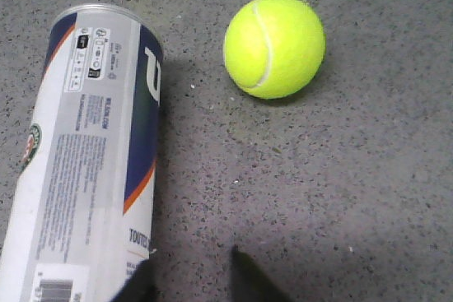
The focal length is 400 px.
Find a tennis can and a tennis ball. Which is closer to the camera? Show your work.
Tennis can: at (78, 232), depth ≈ 18.1 cm
Tennis ball: at (274, 39), depth ≈ 24.9 cm
Compare the depths: 18.1 < 24.9
Closer to the camera: tennis can
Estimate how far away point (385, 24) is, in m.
0.328
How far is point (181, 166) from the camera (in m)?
0.274
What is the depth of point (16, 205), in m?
0.196
